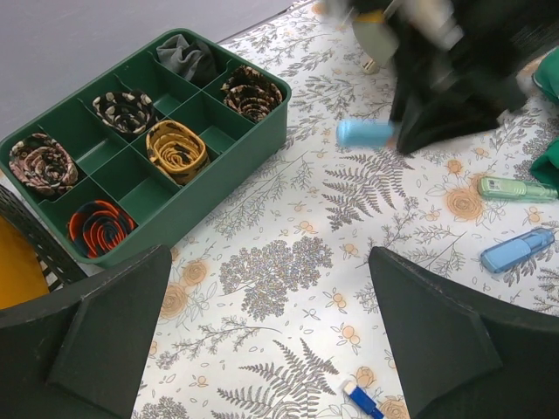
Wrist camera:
**Could you check which is nearer to the camera, the blue highlighter near (354, 133) or the green highlighter near (493, 188)? Tell me briefly.**
The blue highlighter, by the look of it.

**What's the span of the blue highlighter near (354, 133) along its longest direction in centimeters? No need to be exact. Answer in a sentence.**
My estimate is 5 cm.

**Measure the width of the blue highlighter near (354, 133) from the image. Give it in centimeters. No need to be exact. Tell me briefly.**
Just about 2 cm.

